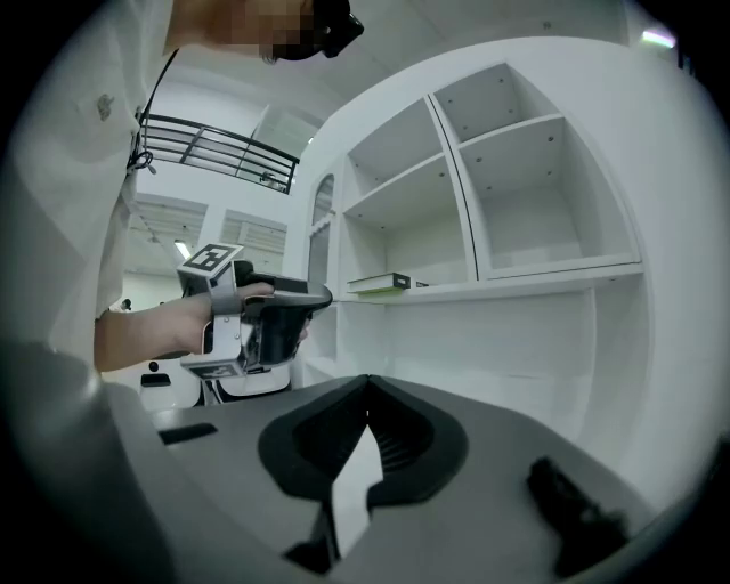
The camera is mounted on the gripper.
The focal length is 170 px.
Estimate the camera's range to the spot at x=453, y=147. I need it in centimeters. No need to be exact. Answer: 31 cm
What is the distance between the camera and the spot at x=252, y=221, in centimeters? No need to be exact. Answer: 205 cm
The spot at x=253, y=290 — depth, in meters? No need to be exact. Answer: 0.17 m
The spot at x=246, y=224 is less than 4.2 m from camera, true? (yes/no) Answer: Yes
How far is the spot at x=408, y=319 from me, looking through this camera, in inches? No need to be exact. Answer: 25 in
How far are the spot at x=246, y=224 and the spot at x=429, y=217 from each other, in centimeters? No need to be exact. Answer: 268 cm
